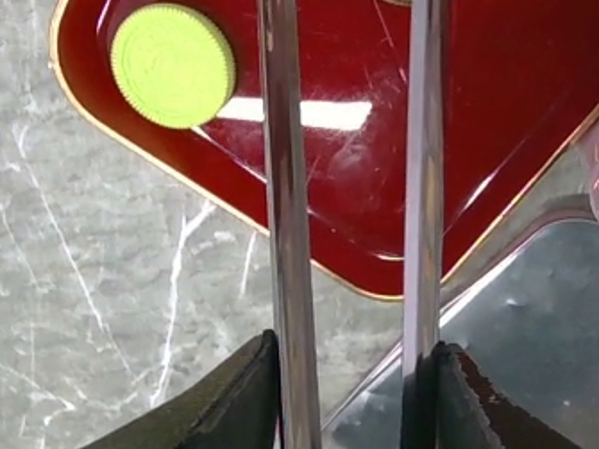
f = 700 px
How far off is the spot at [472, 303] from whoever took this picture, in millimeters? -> 289 millimeters
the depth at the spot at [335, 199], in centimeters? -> 28.0 centimeters
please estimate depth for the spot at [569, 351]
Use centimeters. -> 28.9 centimeters
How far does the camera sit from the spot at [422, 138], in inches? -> 5.4 inches
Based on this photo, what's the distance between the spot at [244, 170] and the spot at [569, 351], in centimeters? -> 15.7 centimeters
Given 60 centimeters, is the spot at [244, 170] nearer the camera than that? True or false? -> true
